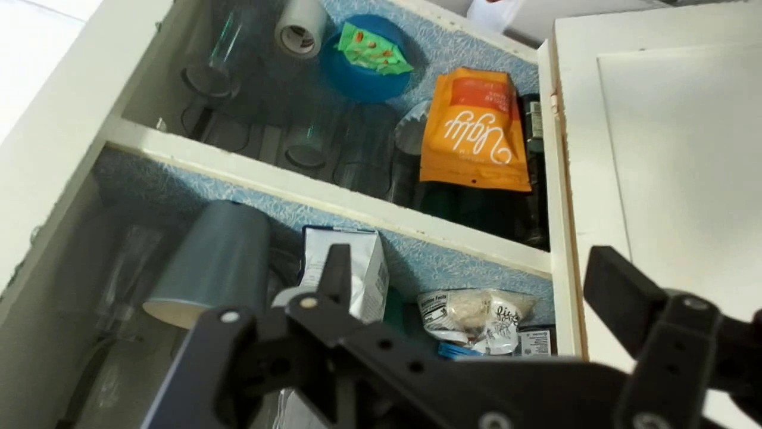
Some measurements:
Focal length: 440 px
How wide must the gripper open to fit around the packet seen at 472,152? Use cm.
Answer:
13 centimeters
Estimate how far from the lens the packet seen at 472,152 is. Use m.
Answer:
0.56 meters
